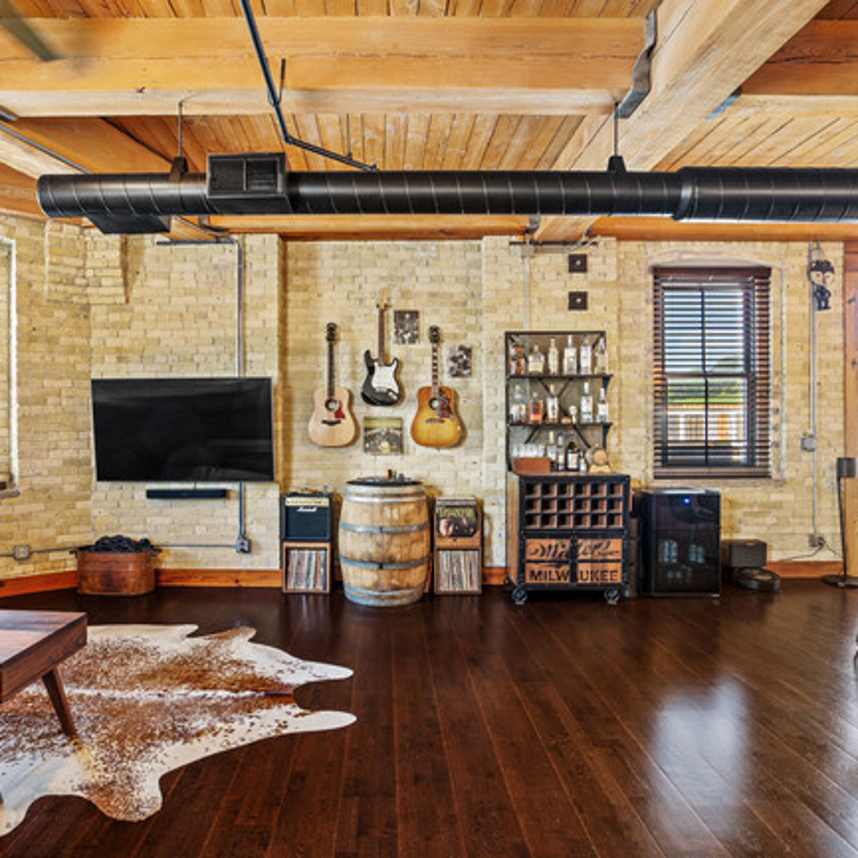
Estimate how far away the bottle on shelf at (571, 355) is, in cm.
544.5
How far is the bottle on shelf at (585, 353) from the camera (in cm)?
543.8
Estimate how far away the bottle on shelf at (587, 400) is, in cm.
551.2
